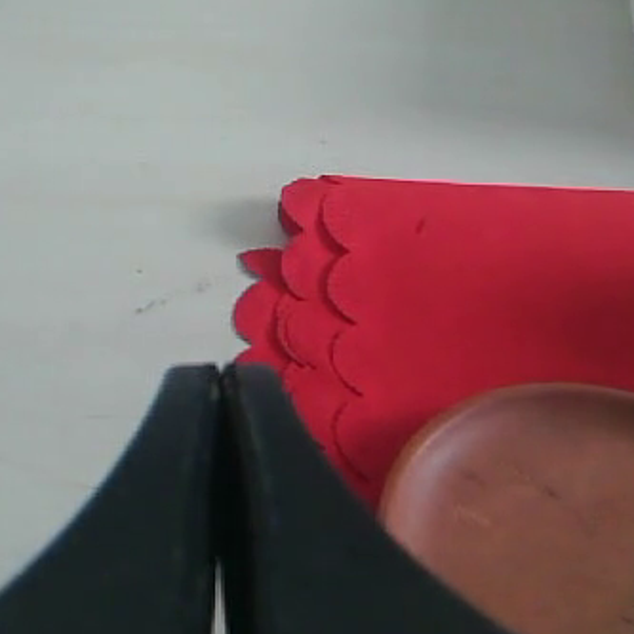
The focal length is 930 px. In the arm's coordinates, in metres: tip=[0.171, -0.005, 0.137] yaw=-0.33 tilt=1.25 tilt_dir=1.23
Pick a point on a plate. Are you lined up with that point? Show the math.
Plate: at (604, 532)
Spot straight below the gripper: below the image
Offset right in the image: about 0.121 m
Offset up in the image: about 0.083 m
Image right, in the arm's axes = (cos(yaw), sin(yaw)) = (cos(-0.33), sin(-0.33)) = (0.946, -0.324)
Image up, in the arm's axes = (-sin(yaw), cos(yaw)) = (0.324, 0.946)
Move = offset right * image right + offset up * image up = 0.121 * (0.946, -0.324) + 0.083 * (0.324, 0.946) = (0.141, 0.039) m
New position = tip + move = (0.171, -0.005) + (0.141, 0.039) = (0.312, 0.034) m
Distance to move = sqrt(0.141^2 + 0.039^2) = 0.146 m
Lined up (within 0.02 m)? 0.146 >= 0.02, so no
